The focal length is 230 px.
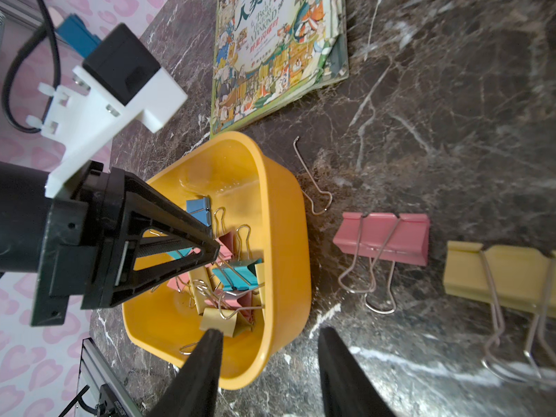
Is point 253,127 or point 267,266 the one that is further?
point 253,127

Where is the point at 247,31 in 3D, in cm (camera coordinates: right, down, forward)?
(-3.6, -19.4, 27.4)

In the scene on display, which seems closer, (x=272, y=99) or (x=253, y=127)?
(x=272, y=99)

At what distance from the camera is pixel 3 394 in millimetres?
485

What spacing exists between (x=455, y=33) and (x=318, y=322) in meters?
0.199

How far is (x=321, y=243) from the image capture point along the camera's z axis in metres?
0.188

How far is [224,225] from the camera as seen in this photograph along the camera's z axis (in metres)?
0.263

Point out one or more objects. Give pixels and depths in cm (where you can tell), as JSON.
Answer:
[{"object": "loose wire handle", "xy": [315, 183]}, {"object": "yellow clip", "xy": [520, 281], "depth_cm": 10.7}, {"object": "pink clip", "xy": [382, 238], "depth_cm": 14.3}]

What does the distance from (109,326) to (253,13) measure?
59.7cm

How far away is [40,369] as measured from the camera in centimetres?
53.1

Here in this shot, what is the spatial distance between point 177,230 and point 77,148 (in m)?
0.075

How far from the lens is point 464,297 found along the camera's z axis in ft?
0.432

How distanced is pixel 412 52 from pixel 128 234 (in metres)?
0.214

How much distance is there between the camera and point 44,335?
0.539 metres

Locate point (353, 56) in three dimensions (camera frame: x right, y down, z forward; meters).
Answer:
(0.059, -0.112, 0.189)

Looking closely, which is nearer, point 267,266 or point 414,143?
point 267,266

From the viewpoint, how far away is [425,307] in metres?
0.142

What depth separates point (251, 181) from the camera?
0.241 meters
